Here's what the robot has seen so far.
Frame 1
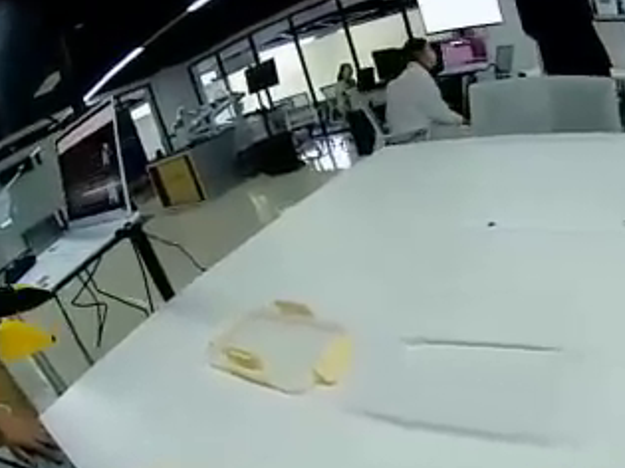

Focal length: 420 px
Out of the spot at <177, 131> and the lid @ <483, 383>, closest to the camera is the lid @ <483, 383>.
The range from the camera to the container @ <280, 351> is 46.8 cm.
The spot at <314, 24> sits 539.6 cm from the camera.
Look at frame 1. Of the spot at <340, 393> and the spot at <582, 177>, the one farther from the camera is the spot at <582, 177>.
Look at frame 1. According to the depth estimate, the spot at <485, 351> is 35.9 cm from the camera.
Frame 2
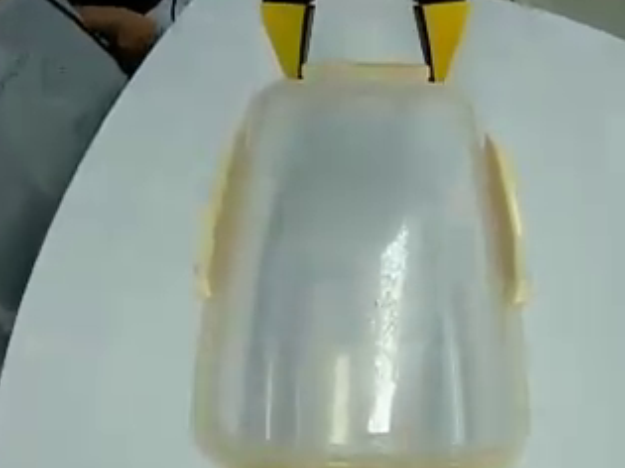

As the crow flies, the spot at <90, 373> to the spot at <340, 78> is 23.1 cm.
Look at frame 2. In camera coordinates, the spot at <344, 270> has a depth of 20.4 cm.
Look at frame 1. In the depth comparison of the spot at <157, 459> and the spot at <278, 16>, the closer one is the spot at <157, 459>.
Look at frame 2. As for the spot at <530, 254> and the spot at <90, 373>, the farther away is the spot at <530, 254>.
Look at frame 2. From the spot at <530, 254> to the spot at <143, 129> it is 33.4 cm.
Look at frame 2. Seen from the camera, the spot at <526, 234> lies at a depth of 27.8 cm.
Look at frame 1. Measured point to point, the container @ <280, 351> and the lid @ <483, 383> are 23.5 cm apart.
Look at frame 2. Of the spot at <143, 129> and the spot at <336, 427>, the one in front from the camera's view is the spot at <336, 427>.
